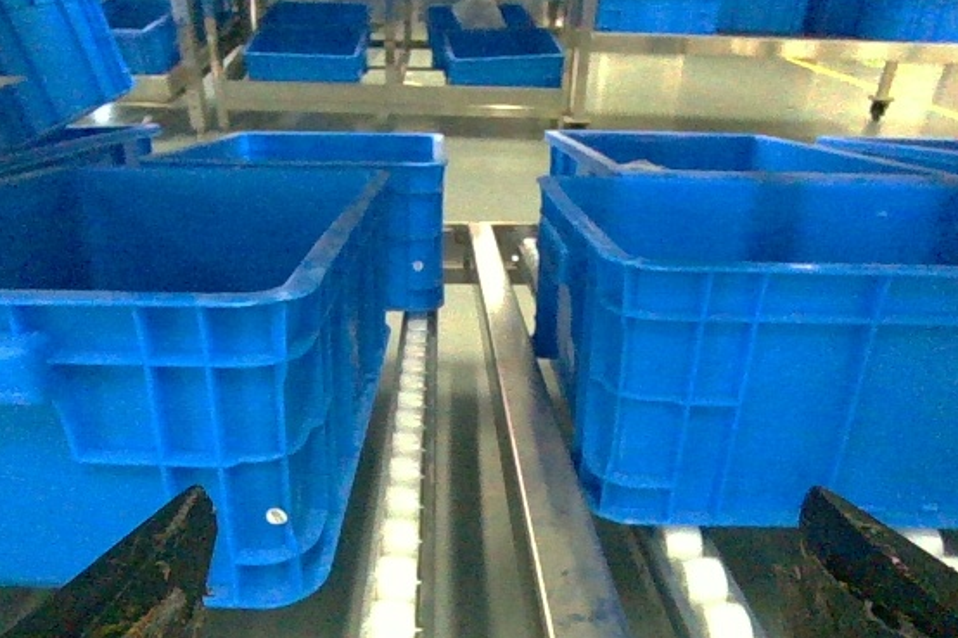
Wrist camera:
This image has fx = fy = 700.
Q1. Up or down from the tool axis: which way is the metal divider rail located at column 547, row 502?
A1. Down

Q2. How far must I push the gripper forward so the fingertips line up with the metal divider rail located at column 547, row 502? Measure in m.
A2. About 0.227 metres

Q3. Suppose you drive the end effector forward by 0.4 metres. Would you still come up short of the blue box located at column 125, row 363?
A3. No

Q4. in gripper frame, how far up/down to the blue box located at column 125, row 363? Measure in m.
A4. Down by 0.078 metres

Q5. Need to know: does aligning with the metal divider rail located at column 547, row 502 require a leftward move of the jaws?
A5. No

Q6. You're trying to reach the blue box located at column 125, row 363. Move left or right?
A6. Left

